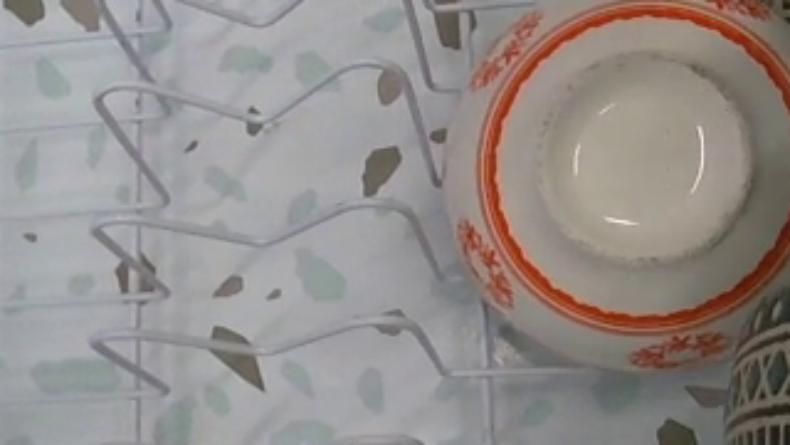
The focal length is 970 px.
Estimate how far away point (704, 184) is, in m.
0.222
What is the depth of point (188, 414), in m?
0.321
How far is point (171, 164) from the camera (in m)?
0.333
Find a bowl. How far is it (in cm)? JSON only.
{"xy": [648, 169], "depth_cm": 22.3}
